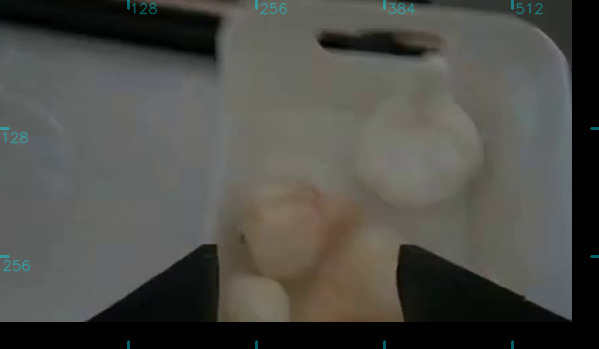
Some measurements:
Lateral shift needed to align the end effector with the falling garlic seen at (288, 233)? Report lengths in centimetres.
That's 0.4 centimeters left.

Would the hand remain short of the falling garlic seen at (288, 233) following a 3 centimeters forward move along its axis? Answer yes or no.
Yes.

